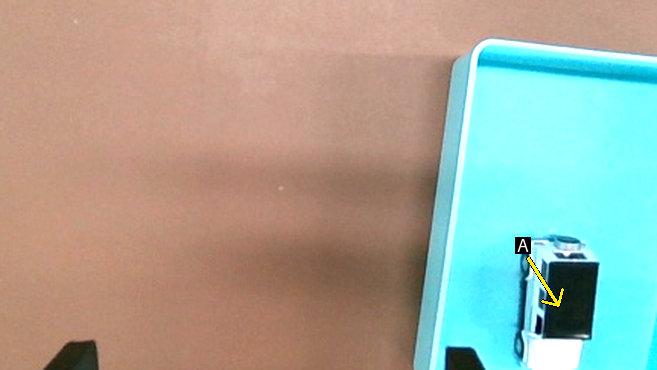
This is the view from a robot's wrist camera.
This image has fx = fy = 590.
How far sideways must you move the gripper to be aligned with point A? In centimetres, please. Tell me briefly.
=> Something like 22.1 centimetres right.
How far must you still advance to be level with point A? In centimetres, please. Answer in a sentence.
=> I'd say 32.1 centimetres.
